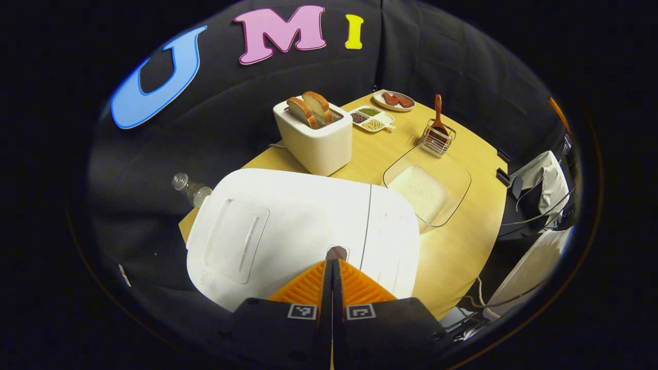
How much distance lies between the surface at (x=443, y=111) and the surface at (x=296, y=297), point to point, in cm? Tell me briefly.
About 130.0 cm apart.

Range to the surface at (x=305, y=258), in cm? Tell me briefly.
14.9 cm or so.

The surface at (x=443, y=111) — depth, in cm? Tell me briefly.
The camera is 82.4 cm from the surface at (x=443, y=111).

